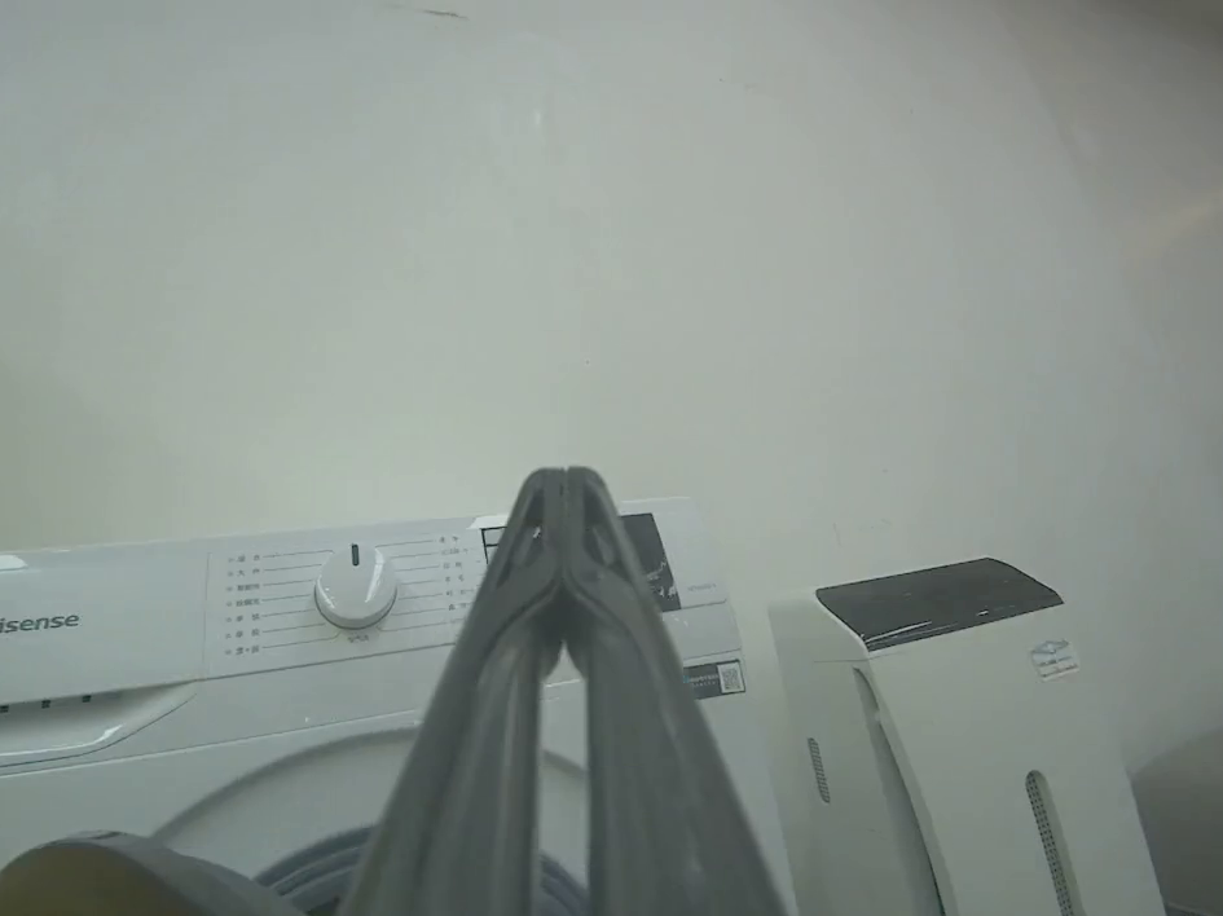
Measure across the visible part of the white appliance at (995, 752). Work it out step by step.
Actual size ≈ 38.6 cm
Opposite edges: (807, 772), (1109, 740)
Size in the image = √((1109 − 807)² + (772 − 740)²) = 304 px
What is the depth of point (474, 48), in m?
1.207
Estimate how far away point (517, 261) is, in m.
1.118
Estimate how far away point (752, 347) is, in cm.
119.5
